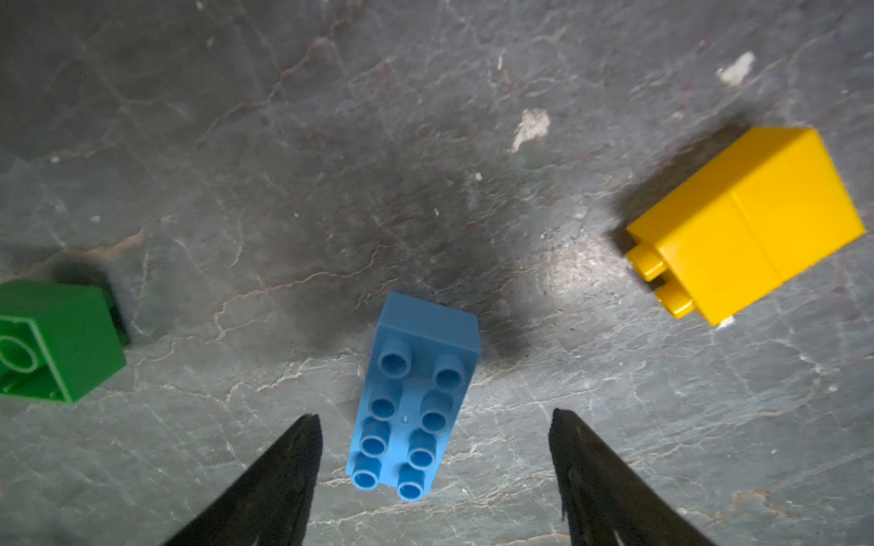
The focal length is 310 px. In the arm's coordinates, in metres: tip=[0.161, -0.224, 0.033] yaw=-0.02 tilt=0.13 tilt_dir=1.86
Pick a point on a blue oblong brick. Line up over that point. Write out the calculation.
Blue oblong brick: pixel (413, 397)
Where the gripper would land: (436, 434)
Error right in the image: about -0.007 m
Error up in the image: about 0.010 m
Image right, in the arm's axes = (cos(yaw), sin(yaw)) = (cos(-0.02), sin(-0.02)) = (1.000, -0.020)
Image up, in the arm's axes = (-sin(yaw), cos(yaw)) = (0.020, 1.000)
Move = error right * image right + error up * image up = -0.007 * (1.000, -0.020) + 0.010 * (0.020, 1.000) = (-0.007, 0.010) m
Target = tip + move = (0.161, -0.224) + (-0.007, 0.010) = (0.154, -0.214) m
Length of the move = sqrt((-0.007)^2 + 0.010^2) = 0.012 m
Lined up before the move (within 0.02 m)? 0.012 < 0.02, so yes
